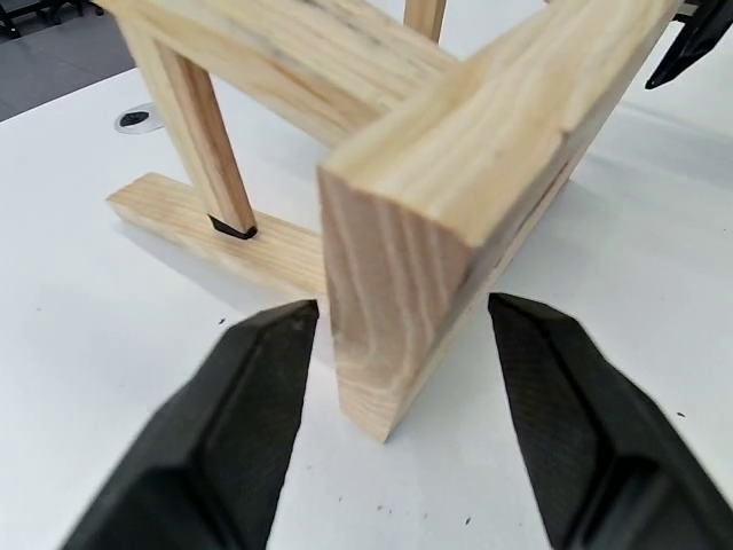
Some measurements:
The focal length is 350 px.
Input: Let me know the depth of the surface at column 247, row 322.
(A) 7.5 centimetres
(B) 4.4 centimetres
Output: A
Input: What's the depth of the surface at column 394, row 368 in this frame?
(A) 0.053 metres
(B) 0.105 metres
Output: B
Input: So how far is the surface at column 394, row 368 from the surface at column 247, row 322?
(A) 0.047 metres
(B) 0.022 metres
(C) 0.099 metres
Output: A
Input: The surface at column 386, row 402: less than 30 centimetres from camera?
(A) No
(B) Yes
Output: B
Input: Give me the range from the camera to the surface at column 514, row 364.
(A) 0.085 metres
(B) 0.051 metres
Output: A
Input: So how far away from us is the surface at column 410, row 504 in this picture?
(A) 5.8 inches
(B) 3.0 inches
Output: A
